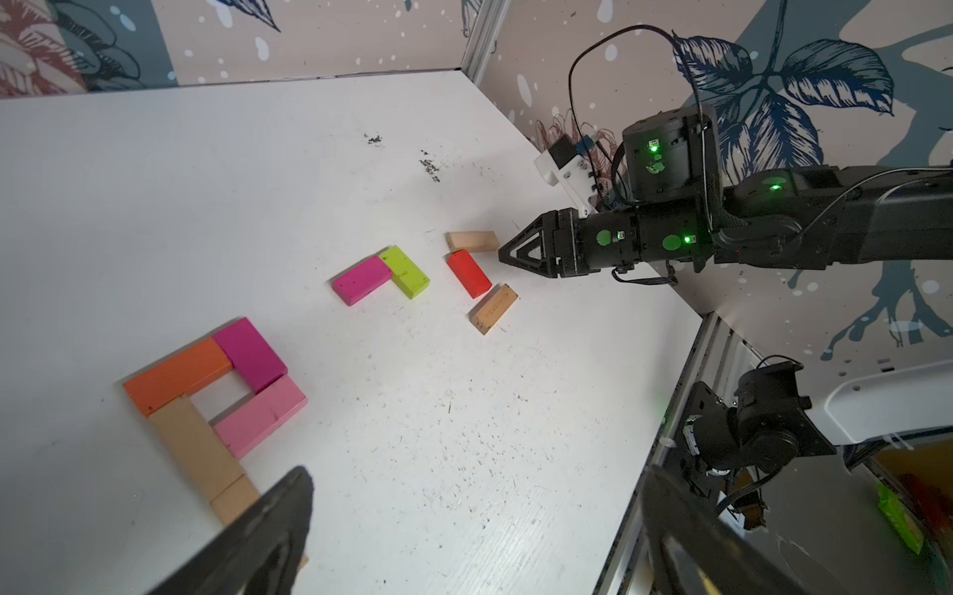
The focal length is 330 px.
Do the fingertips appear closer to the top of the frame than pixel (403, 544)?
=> Yes.
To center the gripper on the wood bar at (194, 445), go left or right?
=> Going by the photo, left.
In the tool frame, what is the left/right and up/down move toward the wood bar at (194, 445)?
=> The in-plane displacement from the gripper axis to the wood bar at (194, 445) amounts to 203 mm to the left and 115 mm down.
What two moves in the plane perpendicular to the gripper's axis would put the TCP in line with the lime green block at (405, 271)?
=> It's 81 mm to the left and 71 mm down in the gripper's frame.
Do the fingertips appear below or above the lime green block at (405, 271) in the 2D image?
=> The fingertips appear below the lime green block at (405, 271) in the 2D image.
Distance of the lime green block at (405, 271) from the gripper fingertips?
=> 318 mm, roughly.
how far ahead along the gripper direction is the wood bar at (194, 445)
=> Approximately 107 mm.
